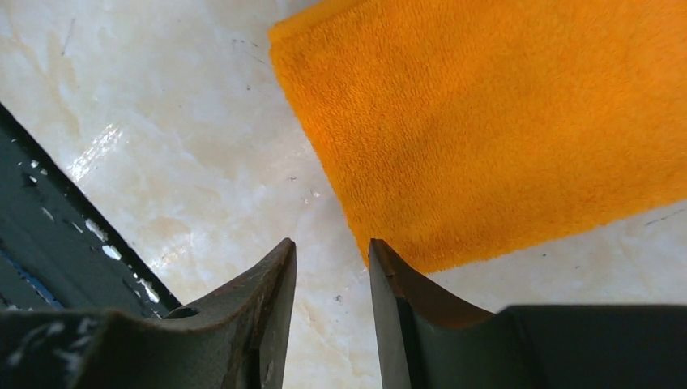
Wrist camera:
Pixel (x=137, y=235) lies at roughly 0.201 m from the camera.
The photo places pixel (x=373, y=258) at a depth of 0.127 m.
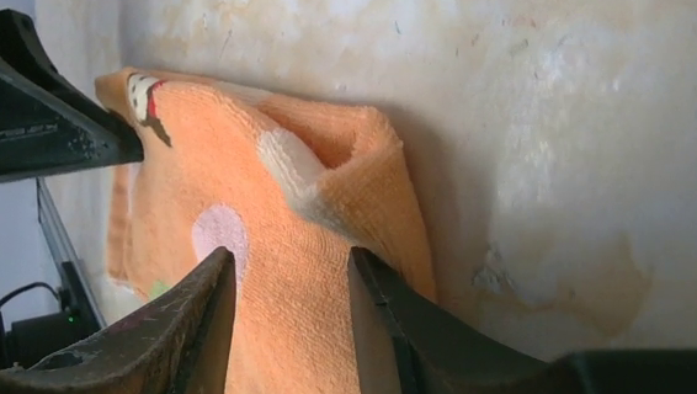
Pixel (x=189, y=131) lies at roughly 0.213 m from the camera.
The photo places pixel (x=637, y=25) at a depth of 0.092 m.
